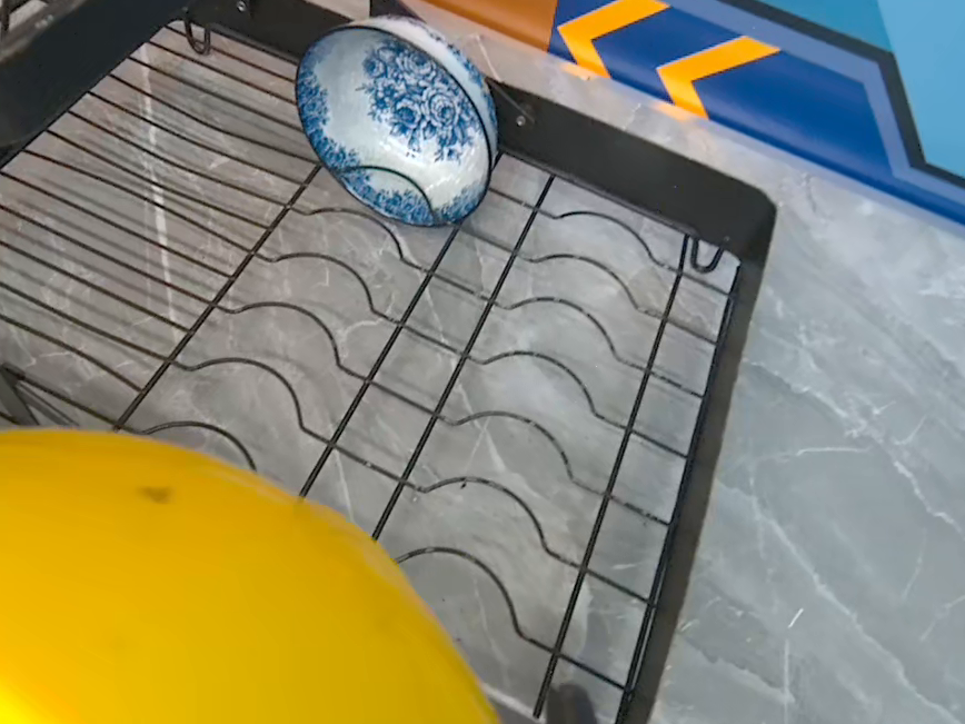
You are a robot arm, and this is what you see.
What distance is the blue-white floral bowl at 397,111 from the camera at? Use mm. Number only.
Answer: 451
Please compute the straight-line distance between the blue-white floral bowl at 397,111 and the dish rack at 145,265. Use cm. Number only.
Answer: 16.5
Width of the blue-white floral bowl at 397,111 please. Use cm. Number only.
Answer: 11.6
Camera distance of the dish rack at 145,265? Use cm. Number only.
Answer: 41.7
